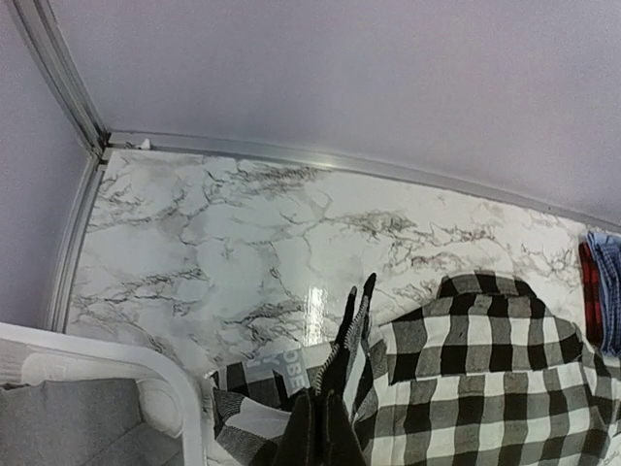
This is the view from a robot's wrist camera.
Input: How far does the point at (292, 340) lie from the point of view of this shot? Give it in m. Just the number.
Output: 0.356
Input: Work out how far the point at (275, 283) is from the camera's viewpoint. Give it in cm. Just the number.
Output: 37.4
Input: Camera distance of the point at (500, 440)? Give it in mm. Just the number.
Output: 335
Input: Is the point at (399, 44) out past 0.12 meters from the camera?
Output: yes
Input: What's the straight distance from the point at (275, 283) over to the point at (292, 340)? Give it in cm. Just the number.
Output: 6.8
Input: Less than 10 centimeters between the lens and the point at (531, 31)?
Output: no
